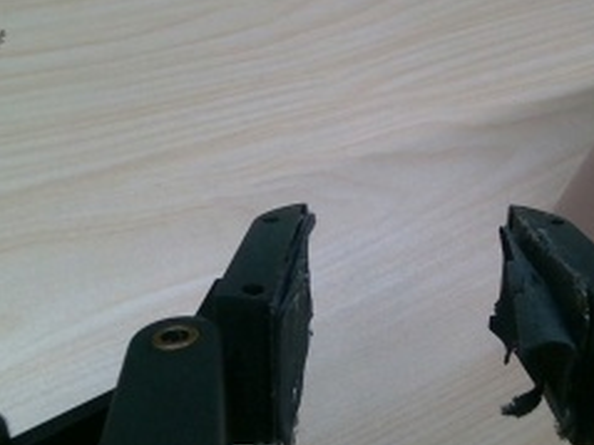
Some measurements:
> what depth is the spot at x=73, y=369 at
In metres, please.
Approx. 0.172 metres
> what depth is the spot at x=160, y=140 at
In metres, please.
Approx. 0.227 metres
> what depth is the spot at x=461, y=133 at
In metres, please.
Approx. 0.234 metres
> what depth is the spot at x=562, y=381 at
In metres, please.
Approx. 0.074 metres
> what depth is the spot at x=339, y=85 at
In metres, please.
Approx. 0.249 metres
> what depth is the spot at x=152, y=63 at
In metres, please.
Approx. 0.254 metres
